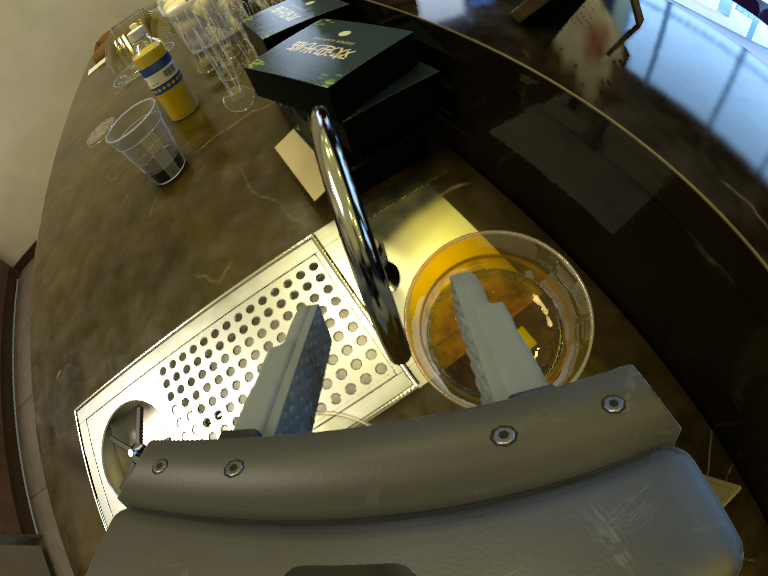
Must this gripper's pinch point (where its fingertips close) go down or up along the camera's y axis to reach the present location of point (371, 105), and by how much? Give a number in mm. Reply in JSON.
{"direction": "up", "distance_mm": 167}

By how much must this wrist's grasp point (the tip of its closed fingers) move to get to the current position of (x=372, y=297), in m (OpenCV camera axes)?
(-0.006, -0.006, -0.034)

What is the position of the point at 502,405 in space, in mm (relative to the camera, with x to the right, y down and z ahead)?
(21, 21, 61)

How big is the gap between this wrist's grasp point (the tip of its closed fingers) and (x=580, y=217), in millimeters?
224

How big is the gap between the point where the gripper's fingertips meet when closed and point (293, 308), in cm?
21.2

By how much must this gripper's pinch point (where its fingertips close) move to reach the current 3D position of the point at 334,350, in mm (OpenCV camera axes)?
(-46, 47, 167)

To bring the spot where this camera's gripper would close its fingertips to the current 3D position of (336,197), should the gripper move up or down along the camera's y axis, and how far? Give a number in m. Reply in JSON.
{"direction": "up", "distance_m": 0.038}

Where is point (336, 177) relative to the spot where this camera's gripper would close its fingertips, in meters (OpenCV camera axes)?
(-0.017, -0.044, -0.041)

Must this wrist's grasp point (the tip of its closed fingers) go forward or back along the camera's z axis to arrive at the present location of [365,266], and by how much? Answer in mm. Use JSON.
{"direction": "back", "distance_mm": 38}

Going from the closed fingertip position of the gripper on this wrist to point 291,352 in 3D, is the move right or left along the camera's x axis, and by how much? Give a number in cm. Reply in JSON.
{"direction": "left", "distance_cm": 3.3}

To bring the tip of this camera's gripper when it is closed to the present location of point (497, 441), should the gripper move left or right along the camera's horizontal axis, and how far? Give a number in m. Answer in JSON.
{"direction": "right", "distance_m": 0.017}

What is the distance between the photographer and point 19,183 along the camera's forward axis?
1.57 metres

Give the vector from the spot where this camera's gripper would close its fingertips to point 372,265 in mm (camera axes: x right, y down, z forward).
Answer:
(-5, -16, -38)

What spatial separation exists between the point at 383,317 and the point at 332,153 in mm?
58

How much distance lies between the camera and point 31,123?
1.39 metres

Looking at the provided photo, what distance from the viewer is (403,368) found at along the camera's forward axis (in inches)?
11.78

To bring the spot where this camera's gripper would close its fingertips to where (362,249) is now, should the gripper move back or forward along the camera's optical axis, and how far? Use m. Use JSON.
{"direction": "back", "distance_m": 0.040}

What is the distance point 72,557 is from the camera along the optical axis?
0.24 metres
